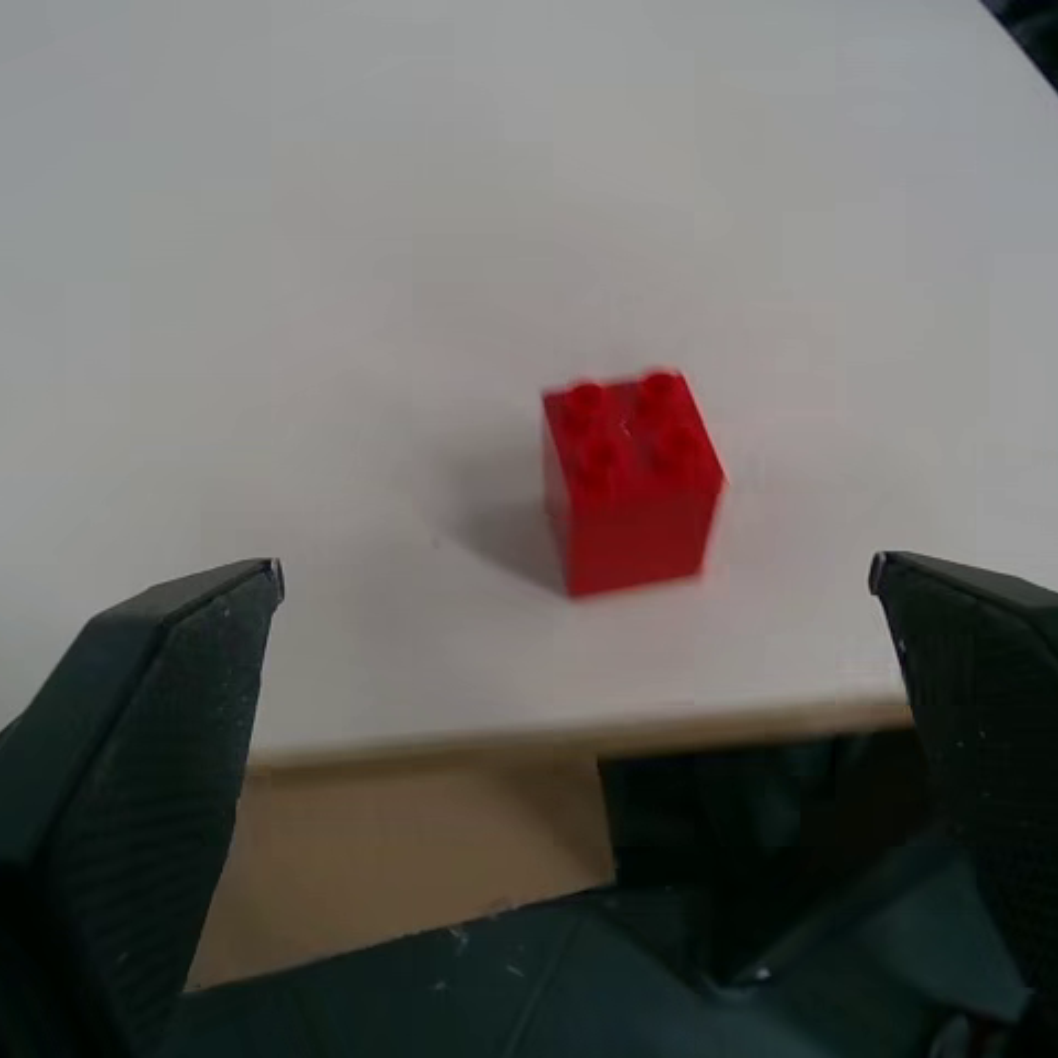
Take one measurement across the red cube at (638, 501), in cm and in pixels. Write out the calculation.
True size ~ 4.2 cm
Opposite edges: (616, 382), (653, 582)
Apparent size = sqrt((653 - 616)**2 + (582 - 382)**2) = 203 px
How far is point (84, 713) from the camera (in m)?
0.06
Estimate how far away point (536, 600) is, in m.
0.19
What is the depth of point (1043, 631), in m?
0.07
